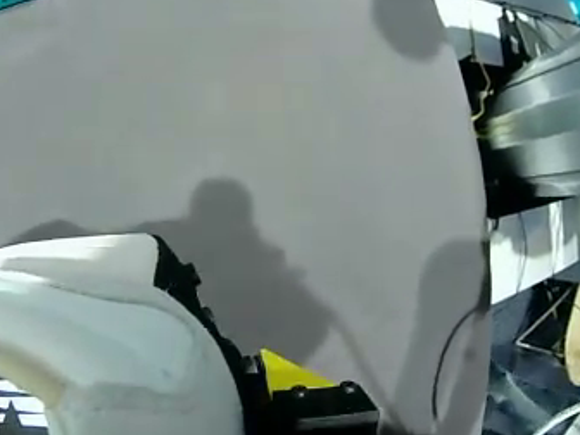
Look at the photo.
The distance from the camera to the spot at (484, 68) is 82.6 cm.
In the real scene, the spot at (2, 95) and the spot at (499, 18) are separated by 121.1 cm, point to point.
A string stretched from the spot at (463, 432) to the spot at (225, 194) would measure 58.2 cm.
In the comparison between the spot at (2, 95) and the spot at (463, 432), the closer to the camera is the spot at (2, 95).
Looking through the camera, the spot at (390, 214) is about 47.5 cm away.
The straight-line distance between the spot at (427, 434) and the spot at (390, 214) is 37.3 cm.
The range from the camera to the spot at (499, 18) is 84.9 cm.
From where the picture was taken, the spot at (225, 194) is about 41.6 cm away.
